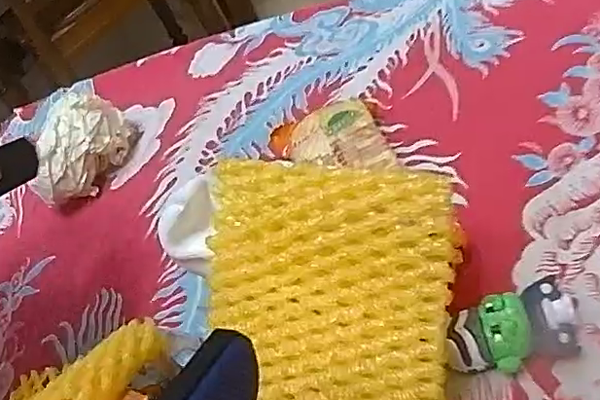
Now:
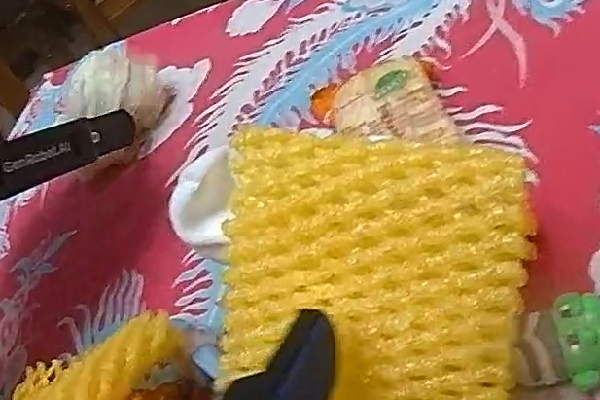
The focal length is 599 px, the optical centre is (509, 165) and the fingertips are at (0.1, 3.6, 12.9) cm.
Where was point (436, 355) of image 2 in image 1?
[384, 338]
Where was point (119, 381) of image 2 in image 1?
[117, 376]
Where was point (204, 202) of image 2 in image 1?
[189, 222]
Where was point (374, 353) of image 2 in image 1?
[334, 338]
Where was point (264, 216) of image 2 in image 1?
[242, 232]
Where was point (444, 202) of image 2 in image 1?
[387, 217]
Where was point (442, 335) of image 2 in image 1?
[388, 321]
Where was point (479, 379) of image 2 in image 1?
[418, 355]
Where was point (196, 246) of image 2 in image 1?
[180, 261]
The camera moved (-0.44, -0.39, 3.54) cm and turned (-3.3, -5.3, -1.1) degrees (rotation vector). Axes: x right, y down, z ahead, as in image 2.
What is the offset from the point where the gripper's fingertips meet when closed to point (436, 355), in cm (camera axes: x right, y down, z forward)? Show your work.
Match in image 1: (384, 338)
Lens distortion: small
Without the rotation = (384, 338) rotated by (3.3, 5.3, 1.1) degrees = (439, 297)
Parallax in y = 297 - 355 = -58 px
Pixels from centre = 297 - 165 = 132 px
Depth = (focal length · move down - pixels from centre · move ahead) / parallax = (599 · (-0.39) - 132 · 3.54) / (-58) = (-233.61 - 467.28) / (-58) = -700.89 / (-58) = 12.1 cm
Right of the camera ≈ -1.5 cm
Down from the camera ≈ 4.0 cm
From the fingertips = (right, down, depth) - fingertips = (-1.5, 4.0, 12.1) - (0.1, 3.6, 12.9) = (-1.6, 0.4, -0.8) cm
Is that point where the fingertips would close? yes
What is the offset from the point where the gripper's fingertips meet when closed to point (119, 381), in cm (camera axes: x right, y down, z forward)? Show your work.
Match in image 1: (117, 376)
Lens distortion: too large to triangulate
Depth ≈ 13.1 cm
Right of the camera ≈ -10.7 cm
Down from the camera ≈ 6.0 cm
From the fingertips = (right, down, depth) - fingertips = (-10.7, 6.0, 13.1) - (0.1, 3.6, 12.9) = (-10.8, 2.4, 0.2) cm
Is that point where the fingertips would close? no
